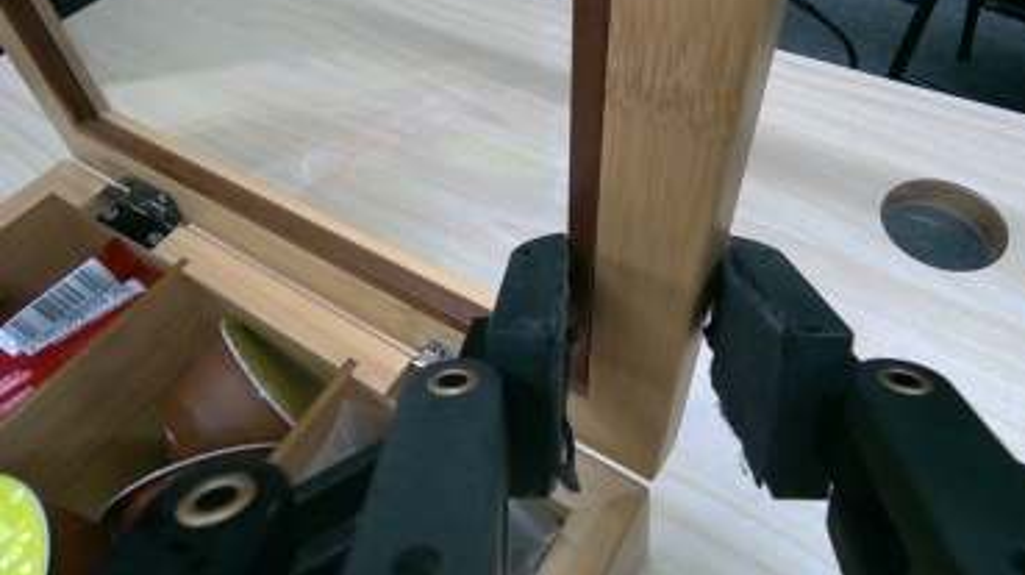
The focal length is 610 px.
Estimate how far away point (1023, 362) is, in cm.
21.7
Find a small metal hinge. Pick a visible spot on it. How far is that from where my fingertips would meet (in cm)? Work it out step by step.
Where the fingertips would meet: pixel (635, 279), depth ≈ 11.2 cm
Small metal hinge: pixel (140, 212), depth ≈ 19.5 cm
Forward = object depth - fingertip depth = 19.5 - 11.2 = 8.3 cm
Right of the fingertips ≈ -15.4 cm
Down from the fingertips ≈ -1.7 cm
Straight-line distance = √(forward² + right² + down²) = √(8.3² + (-15.4)² + (-1.7)²) = 17.6 cm
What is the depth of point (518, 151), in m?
0.30
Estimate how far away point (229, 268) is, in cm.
17.5
